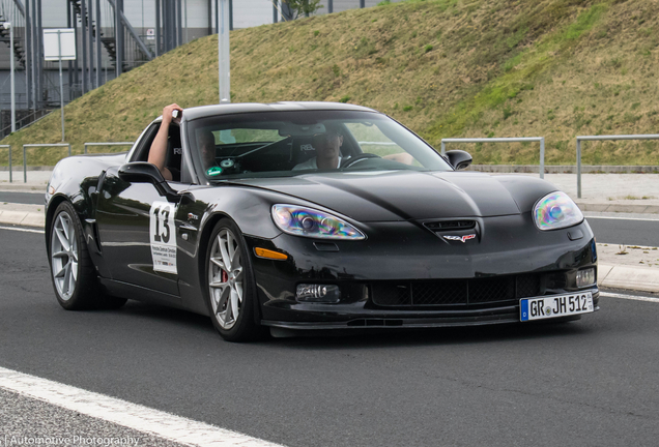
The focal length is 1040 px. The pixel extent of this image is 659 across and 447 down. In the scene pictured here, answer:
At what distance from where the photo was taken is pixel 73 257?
7.26 metres

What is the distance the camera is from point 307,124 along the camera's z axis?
6.56 m

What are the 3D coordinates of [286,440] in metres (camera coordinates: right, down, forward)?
(-0.15, 0.74, 3.54)

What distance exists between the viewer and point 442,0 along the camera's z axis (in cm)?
4778

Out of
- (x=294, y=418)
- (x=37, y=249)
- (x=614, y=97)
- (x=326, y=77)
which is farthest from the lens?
(x=326, y=77)

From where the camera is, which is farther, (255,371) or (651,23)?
(651,23)

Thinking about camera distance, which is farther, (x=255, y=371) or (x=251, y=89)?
(x=251, y=89)

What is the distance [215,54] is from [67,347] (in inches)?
2123

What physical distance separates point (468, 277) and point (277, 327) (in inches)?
39.8

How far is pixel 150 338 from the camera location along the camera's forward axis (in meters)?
5.86

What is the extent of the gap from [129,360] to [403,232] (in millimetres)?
1503

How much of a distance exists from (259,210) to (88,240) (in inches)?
84.4

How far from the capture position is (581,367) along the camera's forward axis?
473cm

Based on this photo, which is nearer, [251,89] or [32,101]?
[251,89]

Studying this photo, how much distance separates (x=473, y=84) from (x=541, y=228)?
34.0 meters

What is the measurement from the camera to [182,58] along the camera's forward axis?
5894 centimetres

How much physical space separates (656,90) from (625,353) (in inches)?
1116

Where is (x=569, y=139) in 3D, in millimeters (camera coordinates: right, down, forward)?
(7244, -2550, 31531)

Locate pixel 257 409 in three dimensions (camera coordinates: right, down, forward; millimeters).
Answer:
(-278, 717, 4027)

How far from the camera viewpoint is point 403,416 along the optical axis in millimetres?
3865

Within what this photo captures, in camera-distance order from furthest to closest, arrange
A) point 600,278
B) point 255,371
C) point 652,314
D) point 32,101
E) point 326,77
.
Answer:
point 32,101 > point 326,77 > point 600,278 > point 652,314 > point 255,371

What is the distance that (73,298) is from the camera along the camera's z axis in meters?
7.09

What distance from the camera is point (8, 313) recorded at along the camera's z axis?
22.6 feet
